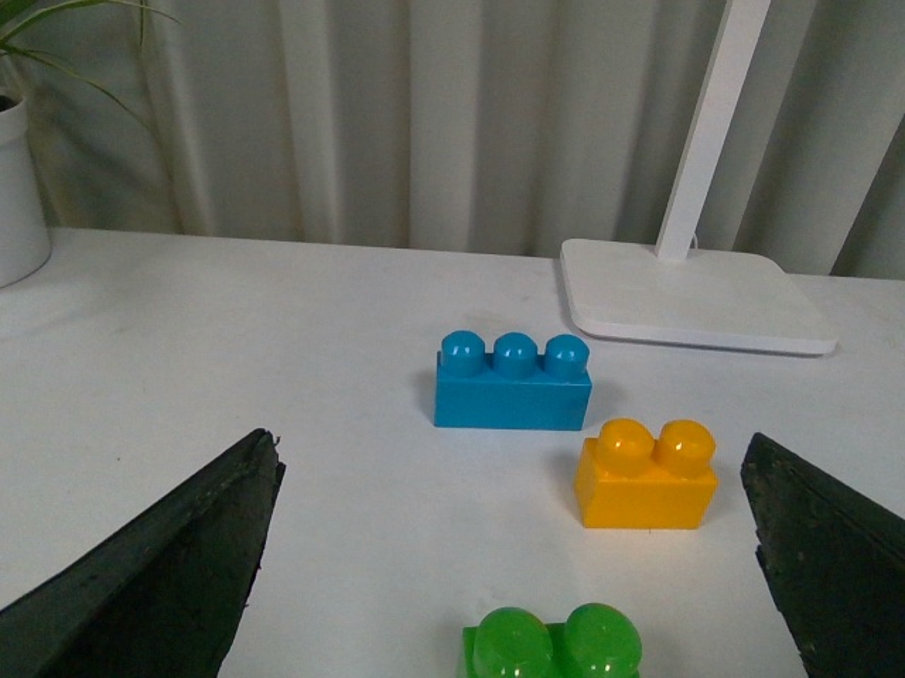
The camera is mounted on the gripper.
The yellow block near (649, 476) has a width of 70 millimetres.
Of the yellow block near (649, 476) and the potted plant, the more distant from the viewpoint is the potted plant.
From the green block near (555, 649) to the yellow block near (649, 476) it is 110 millimetres.
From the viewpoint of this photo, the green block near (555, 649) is 206 millimetres away.
